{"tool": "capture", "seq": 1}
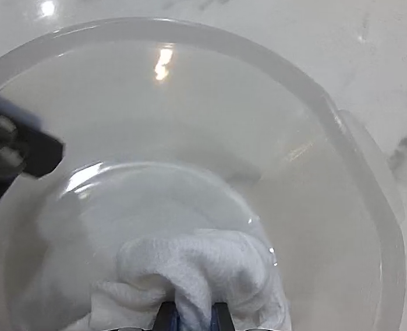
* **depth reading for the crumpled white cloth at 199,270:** 5.1 inches
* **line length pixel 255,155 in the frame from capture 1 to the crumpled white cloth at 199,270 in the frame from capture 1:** 3.1 inches
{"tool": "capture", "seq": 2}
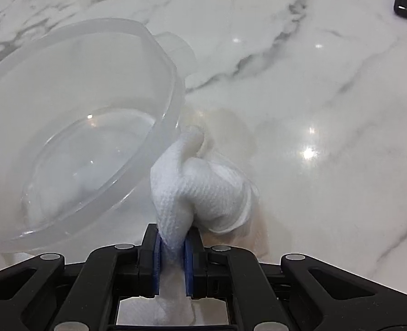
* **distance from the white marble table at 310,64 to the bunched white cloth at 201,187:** 7.2 inches
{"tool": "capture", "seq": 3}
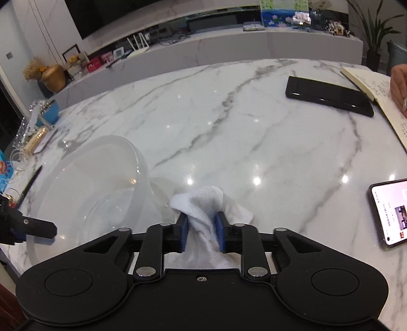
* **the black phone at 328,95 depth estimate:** 9.9 inches
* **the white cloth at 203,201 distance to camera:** 5.0 inches
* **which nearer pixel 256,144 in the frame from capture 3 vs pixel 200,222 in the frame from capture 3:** Pixel 200,222 in the frame from capture 3
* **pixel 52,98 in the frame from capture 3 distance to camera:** 67.2 inches
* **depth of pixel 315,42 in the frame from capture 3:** 36.8 inches
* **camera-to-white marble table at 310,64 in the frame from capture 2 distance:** 10.1 inches
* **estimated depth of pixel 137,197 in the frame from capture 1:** 7.7 inches
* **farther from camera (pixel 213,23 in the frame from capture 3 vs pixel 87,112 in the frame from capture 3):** Pixel 213,23 in the frame from capture 3
